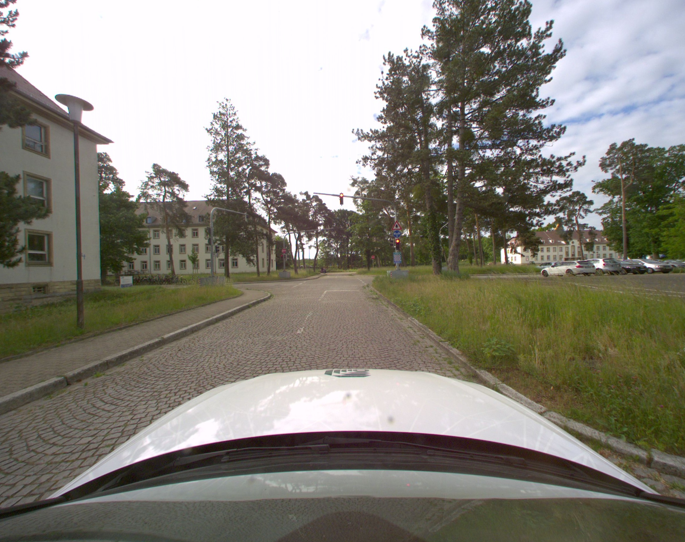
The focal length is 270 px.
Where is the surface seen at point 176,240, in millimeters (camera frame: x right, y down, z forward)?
(-37587, -6779, 61355)

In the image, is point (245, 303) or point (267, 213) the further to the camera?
point (267, 213)

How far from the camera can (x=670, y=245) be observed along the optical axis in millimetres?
24258

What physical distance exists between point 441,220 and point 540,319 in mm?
45648

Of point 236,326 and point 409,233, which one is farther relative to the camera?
point 409,233

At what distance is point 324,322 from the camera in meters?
7.56

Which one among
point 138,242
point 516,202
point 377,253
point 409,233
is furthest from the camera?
point 377,253

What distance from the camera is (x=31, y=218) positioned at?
7974 mm

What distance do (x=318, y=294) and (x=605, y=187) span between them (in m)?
83.5

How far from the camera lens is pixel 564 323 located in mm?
5120

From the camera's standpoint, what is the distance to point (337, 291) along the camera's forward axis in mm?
16809

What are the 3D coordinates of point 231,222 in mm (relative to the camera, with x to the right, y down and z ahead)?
(-13488, -5778, 33065)

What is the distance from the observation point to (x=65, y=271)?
18717mm

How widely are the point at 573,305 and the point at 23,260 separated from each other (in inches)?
680

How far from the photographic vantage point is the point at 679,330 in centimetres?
349

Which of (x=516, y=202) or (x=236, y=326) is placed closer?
(x=236, y=326)

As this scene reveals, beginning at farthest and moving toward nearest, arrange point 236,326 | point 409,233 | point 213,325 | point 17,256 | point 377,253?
point 377,253
point 409,233
point 17,256
point 213,325
point 236,326

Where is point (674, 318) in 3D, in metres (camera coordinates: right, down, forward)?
(5.08, 0.71, 4.16)

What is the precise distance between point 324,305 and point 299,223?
3234 cm

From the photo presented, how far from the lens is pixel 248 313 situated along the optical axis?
10.1m

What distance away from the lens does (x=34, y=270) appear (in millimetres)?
16828

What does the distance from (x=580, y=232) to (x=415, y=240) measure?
67.5 metres

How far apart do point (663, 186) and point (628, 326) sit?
3487 inches
